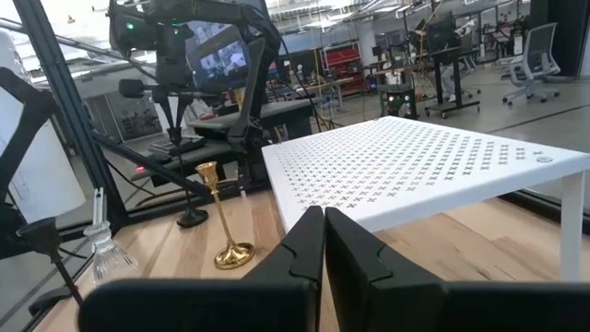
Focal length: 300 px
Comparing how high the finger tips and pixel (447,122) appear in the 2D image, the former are lower.
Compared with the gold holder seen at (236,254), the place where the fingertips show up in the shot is higher.
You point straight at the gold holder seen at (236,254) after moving 10.5 centimeters to the left and 24.1 centimeters down.
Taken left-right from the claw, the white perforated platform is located 8.1 centimeters to the right.
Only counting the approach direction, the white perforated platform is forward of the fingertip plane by 16.0 centimeters.
